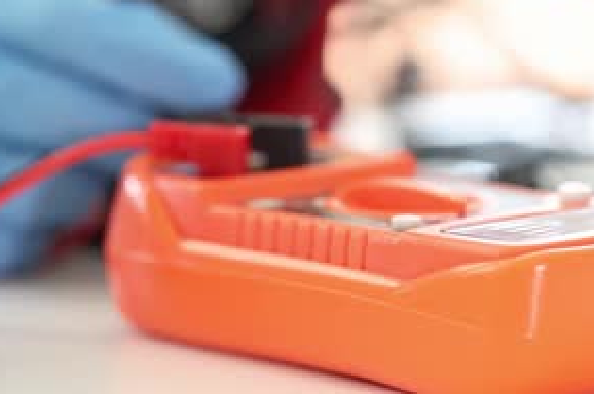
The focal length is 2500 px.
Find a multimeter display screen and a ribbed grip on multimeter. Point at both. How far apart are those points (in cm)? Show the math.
Multimeter display screen: pixel (562, 224), depth ≈ 47.6 cm
Ribbed grip on multimeter: pixel (294, 237), depth ≈ 49.1 cm
Gap across the image ≈ 5.2 cm
Depth gap = 49.1 − 47.6 = 1.5 cm
Total distance = √(gap across the image² + depth gap²) = √(5.2² + 1.5²) = 5.4 cm
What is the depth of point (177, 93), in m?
0.59
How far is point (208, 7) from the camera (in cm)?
72.6
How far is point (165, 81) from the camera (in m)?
0.59
